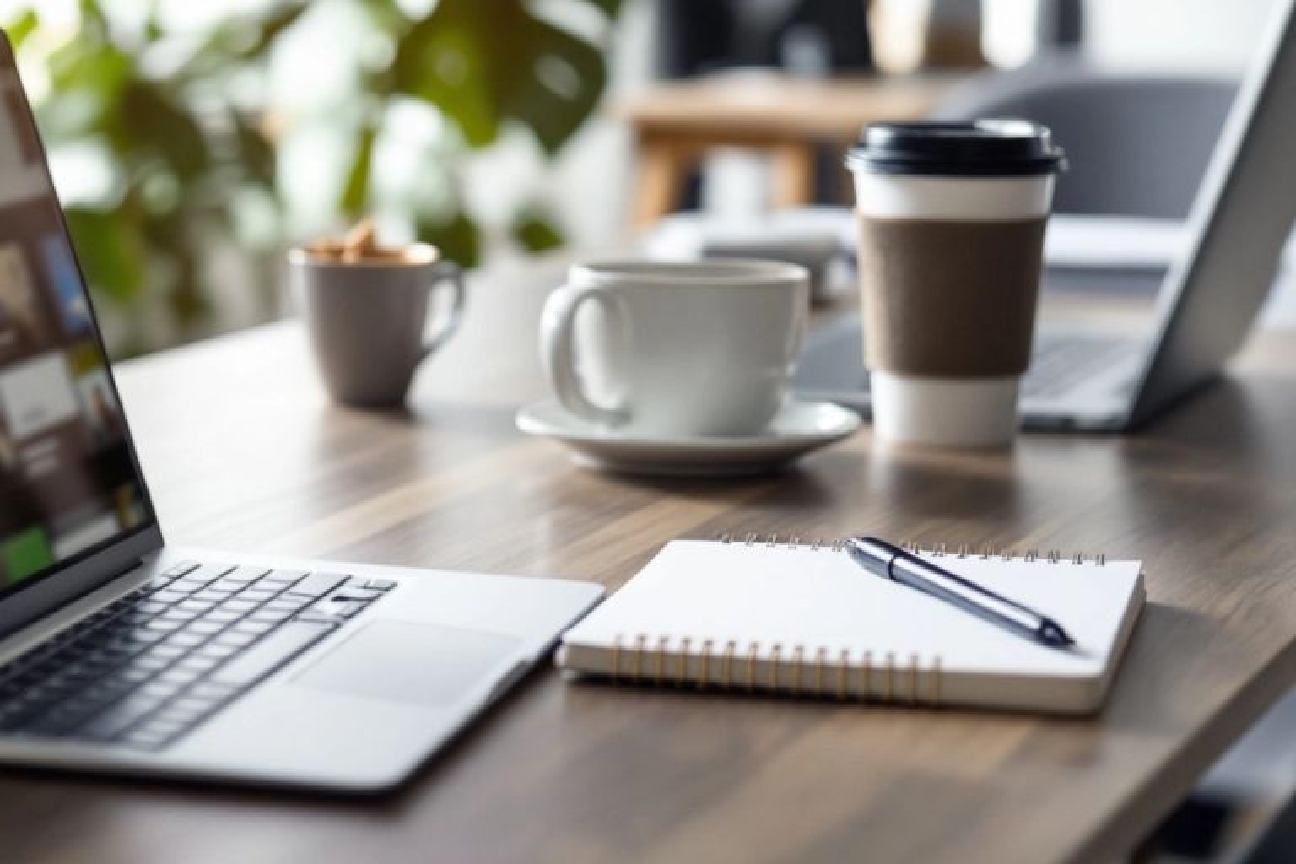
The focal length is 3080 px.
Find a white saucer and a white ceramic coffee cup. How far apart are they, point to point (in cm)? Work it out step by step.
White saucer: at (694, 451), depth ≈ 134.7 cm
White ceramic coffee cup: at (679, 345), depth ≈ 136.1 cm
Difference across the image ≈ 4.7 cm
Depth difference = 136.1 − 134.7 = 1.4 cm
Distance = √(difference across the image² + depth difference²) = √(4.7² + 1.4²) = 4.9 cm
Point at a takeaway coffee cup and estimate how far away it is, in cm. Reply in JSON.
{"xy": [950, 272], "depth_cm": 140.9}
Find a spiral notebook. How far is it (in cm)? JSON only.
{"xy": [859, 628], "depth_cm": 107.8}
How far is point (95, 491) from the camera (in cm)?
115.3
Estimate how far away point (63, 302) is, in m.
1.162
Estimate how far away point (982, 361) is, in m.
1.417
